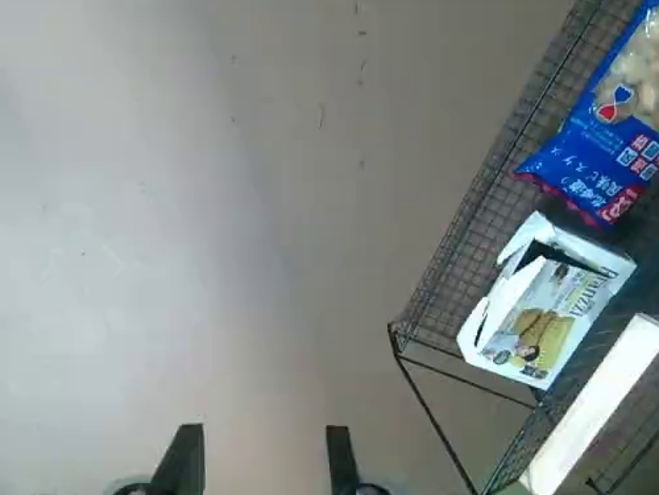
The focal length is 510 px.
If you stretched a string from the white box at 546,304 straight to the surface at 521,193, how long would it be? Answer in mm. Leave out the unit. 109
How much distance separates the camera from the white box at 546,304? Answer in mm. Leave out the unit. 487
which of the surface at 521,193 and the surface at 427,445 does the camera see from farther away surface at 427,445
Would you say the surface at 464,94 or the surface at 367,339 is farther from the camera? surface at 367,339
